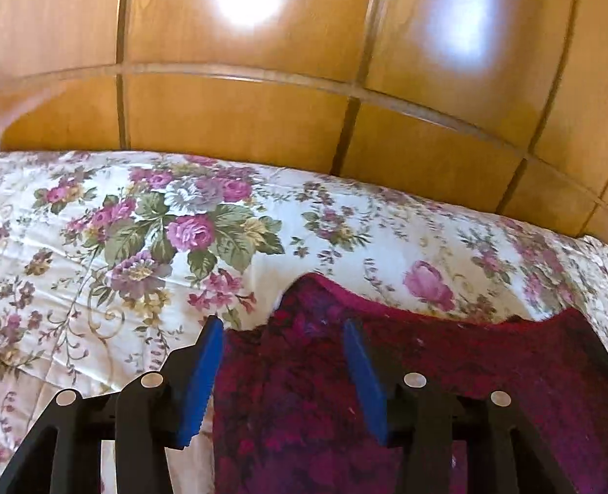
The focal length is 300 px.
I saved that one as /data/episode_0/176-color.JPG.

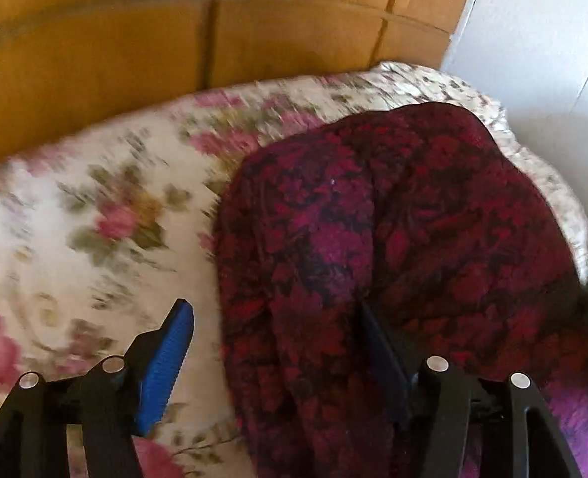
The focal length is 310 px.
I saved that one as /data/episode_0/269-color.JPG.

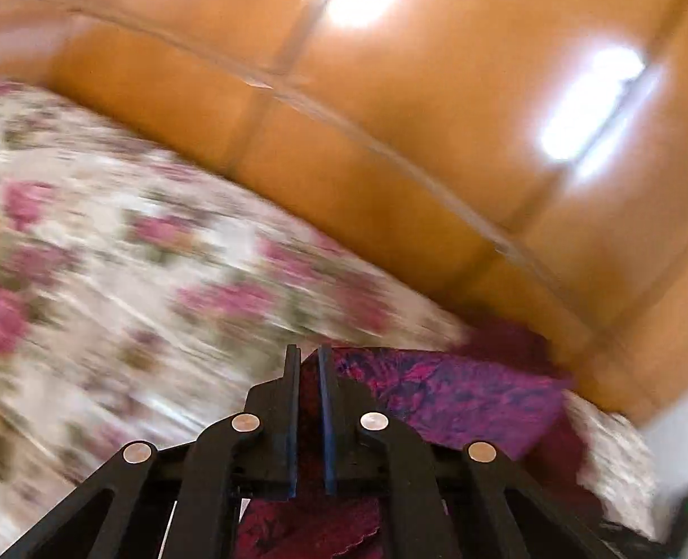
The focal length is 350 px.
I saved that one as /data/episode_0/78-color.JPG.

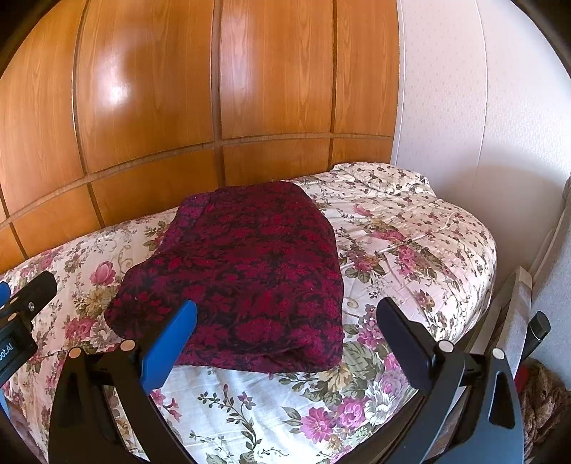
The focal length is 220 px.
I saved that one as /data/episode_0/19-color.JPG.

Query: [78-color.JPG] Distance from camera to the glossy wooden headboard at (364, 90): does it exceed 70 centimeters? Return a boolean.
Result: False
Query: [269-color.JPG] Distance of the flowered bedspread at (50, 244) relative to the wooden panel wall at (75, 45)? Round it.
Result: I get 24 centimeters.
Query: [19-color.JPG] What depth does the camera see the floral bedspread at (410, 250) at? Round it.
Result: That's 38 centimeters.
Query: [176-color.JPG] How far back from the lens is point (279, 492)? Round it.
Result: Close to 10 centimeters.
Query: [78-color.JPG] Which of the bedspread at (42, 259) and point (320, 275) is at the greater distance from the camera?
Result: Point (320, 275), it's more distant.
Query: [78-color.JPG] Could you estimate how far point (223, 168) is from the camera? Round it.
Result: About 48 centimeters.
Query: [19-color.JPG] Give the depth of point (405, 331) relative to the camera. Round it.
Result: Roughly 8 centimeters.
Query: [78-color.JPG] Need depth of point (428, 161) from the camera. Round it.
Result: 45 centimeters from the camera.
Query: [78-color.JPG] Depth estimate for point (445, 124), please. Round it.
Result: Approximately 41 centimeters.
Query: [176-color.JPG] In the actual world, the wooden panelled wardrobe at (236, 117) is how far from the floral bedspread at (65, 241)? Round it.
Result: approx 32 centimeters
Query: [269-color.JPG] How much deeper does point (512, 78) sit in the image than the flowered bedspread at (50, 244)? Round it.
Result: 47 centimeters.
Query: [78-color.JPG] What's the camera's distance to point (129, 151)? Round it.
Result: Its depth is about 33 centimeters.
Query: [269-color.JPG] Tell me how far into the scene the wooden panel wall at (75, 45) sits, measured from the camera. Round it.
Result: It's 23 centimeters away.
